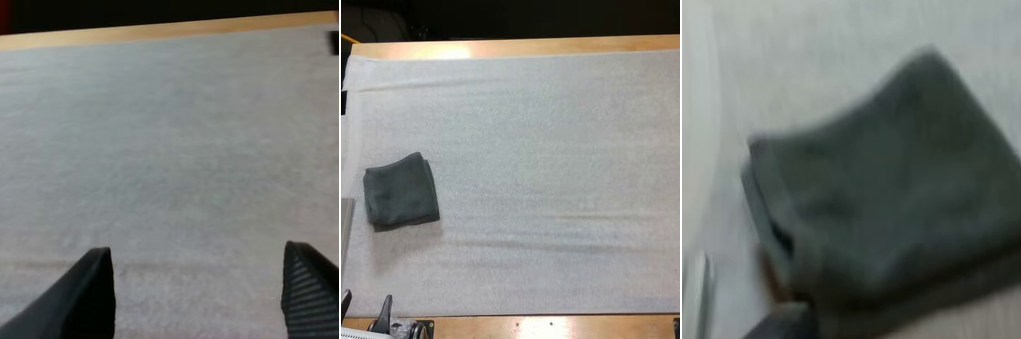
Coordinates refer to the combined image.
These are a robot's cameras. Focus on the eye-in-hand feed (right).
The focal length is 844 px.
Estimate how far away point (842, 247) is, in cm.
45.7
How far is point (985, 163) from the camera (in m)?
0.475
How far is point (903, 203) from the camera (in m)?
0.473
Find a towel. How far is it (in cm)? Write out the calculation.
Pixel: (898, 195)
Edge pixels: (771, 270), (1012, 149)
Apparent size = √((1012 − 771)² + (270 − 149)²) = 270 px
True size ≈ 14.5 cm
Depth = focal length × true size ÷ apparent size = 844 × 14.5 ÷ 270 = 45.3 cm
